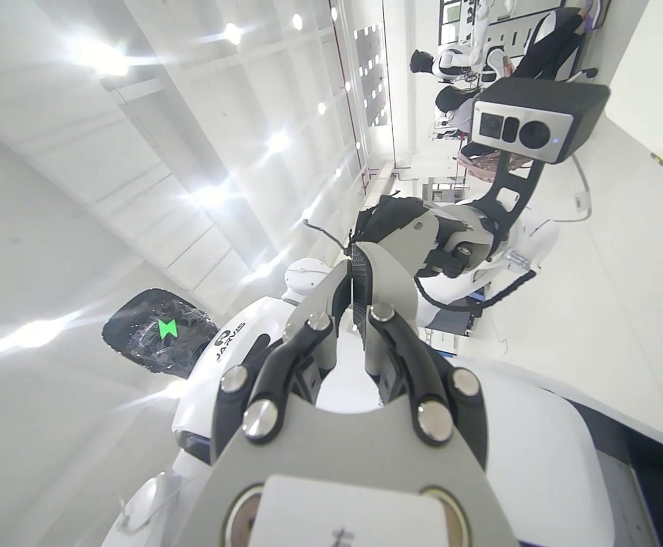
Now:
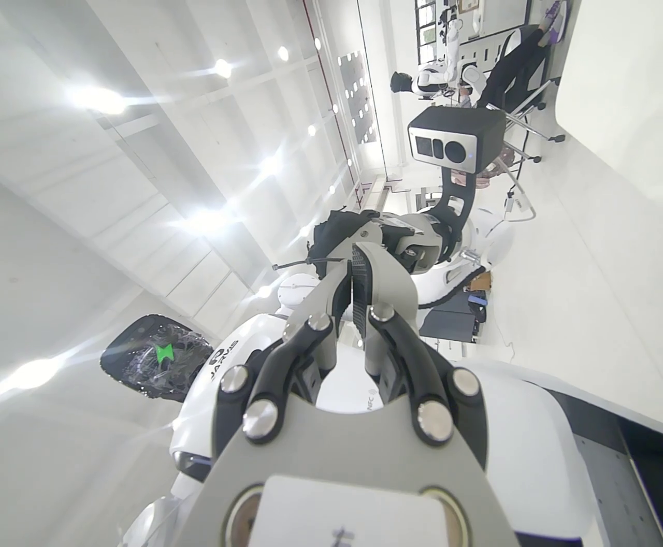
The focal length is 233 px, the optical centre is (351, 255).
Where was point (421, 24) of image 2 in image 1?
[446, 0]
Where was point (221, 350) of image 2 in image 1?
[227, 331]
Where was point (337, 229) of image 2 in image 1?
[387, 218]
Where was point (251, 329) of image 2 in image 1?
[257, 312]
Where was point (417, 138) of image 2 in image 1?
[484, 114]
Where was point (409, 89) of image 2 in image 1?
[429, 70]
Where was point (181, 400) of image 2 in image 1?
[184, 376]
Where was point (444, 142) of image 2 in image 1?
[522, 121]
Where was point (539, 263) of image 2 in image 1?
[544, 263]
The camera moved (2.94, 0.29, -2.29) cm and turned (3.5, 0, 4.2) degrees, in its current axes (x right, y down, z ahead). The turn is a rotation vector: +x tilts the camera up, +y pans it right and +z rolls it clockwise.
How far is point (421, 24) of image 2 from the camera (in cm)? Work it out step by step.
Same point in image 1: (446, 0)
Lens distortion: small
With the camera's turn undone = (446, 0) rotated by (-3.5, 0, -4.2) degrees = (423, 24)
Parallax in x = 423 - 421 = 2 px, too small to triangulate
Depth by eye: about 411.9 cm
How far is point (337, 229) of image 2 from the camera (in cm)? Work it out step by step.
Same point in image 1: (387, 218)
Lens distortion: small
With the camera's turn undone = (387, 218) rotated by (-3.5, 0, -4.2) degrees = (384, 230)
Parallax in x = 384 - 337 = 47 px
Pixels from centre = 384 - 351 = 33 px
Depth = (focal length * move right - pixels from centre * move ahead) / parallax = (233 * 2.94 - 33 * (-2.29)) / 47 = (685.02 - (-75.57)) / 47 = 760.59 / 47 = 16.2 cm
